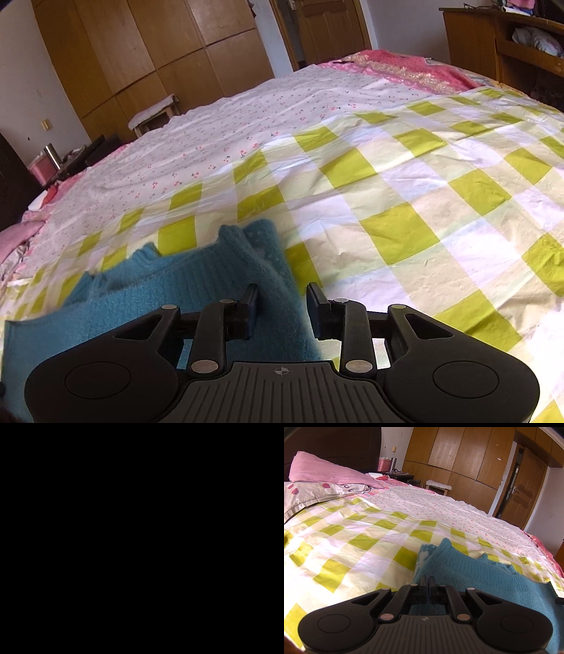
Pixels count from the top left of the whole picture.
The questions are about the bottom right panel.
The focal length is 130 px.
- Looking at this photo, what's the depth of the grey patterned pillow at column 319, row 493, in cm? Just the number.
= 35.4
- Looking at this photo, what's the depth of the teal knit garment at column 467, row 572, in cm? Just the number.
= 20.9
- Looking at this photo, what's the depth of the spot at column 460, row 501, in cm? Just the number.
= 108.0
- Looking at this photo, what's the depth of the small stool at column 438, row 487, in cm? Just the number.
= 171.4
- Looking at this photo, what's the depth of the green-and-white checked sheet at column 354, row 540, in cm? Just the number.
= 25.8
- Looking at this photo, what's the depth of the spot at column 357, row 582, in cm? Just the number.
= 17.9
